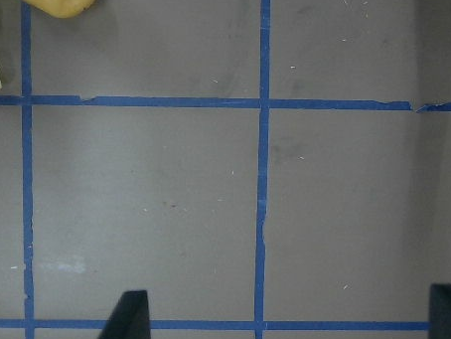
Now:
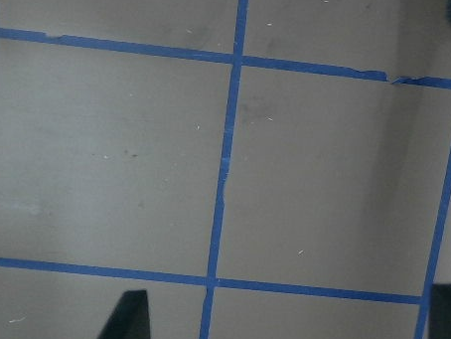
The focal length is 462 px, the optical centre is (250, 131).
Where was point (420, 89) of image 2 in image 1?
[445, 115]
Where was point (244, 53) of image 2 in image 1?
[271, 96]
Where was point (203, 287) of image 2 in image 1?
[251, 332]
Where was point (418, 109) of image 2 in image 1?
[446, 134]
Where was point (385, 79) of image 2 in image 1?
[410, 108]
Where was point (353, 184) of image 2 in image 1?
[389, 214]
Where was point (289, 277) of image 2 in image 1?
[336, 314]
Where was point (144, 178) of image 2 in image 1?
[184, 227]
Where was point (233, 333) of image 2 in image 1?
out of view
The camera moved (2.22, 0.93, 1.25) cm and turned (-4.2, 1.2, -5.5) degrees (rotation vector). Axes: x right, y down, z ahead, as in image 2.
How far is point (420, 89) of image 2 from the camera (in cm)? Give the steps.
Same point in image 1: (445, 115)
Lens distortion: small
Corrected for the turn = (445, 115) rotated by (4.2, -1.2, 5.5) degrees = (437, 100)
Parallax in x = 437 − 420 = 17 px
Pixels from centre = 437 − 250 = 187 px
Depth = (focal length × move right − pixels from centre × move ahead) ÷ parallax = (462 × 2.22 − 187 × 1.25) ÷ 17 = (1025.64 − 233.75) ÷ 17 = 791.89 ÷ 17 = 46.6 cm
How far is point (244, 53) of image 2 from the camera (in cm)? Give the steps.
Same point in image 1: (271, 96)
Lens distortion: small
Corrected for the turn = (271, 96) rotated by (4.2, -1.2, 5.5) degrees = (266, 64)
Parallax in x = 266 − 244 = 22 px
Pixels from centre = 266 − 250 = 16 px
Depth = (focal length × move right − pixels from centre × move ahead) ÷ parallax = (462 × 2.22 − 16 × 1.25) ÷ 22 = (1025.64 − 20) ÷ 22 = 1005.64 ÷ 22 = 45.7 cm
